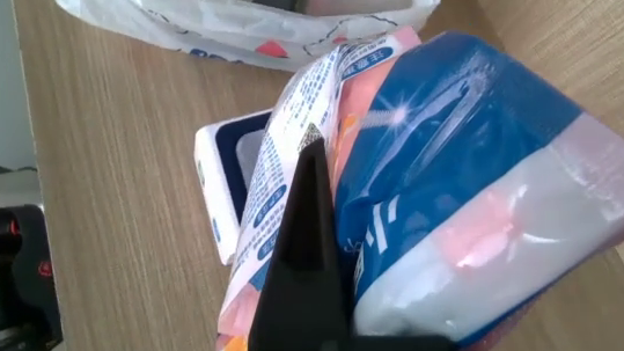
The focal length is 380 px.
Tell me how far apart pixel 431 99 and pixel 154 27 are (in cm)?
28.3

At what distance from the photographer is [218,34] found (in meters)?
0.295

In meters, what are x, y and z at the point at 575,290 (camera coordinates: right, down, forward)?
(0.237, 0.103, 0.341)

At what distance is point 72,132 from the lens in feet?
0.922

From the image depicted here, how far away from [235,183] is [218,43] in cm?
13.7

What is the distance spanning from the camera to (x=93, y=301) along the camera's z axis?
24.9 centimetres

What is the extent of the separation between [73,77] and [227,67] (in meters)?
0.123

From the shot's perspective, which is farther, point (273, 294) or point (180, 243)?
point (180, 243)

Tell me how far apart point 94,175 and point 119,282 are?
82 millimetres

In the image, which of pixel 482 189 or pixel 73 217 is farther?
pixel 73 217

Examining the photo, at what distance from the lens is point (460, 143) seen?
0.067 meters

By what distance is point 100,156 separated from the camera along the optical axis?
0.919ft

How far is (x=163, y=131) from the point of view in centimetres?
29.8

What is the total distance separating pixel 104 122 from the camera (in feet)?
0.949

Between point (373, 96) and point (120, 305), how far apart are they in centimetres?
24.6

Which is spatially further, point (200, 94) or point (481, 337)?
point (200, 94)

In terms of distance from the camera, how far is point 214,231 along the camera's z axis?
0.262 m

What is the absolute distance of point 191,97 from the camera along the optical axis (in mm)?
313

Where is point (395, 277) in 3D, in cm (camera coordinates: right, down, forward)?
(1.5, 1.9, 7.0)

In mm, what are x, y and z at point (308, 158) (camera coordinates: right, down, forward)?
(-1, -5, 101)

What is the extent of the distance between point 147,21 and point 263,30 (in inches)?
3.56

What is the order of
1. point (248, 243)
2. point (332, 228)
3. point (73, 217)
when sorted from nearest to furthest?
point (332, 228) → point (248, 243) → point (73, 217)

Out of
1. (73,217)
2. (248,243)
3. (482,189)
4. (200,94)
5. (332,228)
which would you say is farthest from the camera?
(200,94)
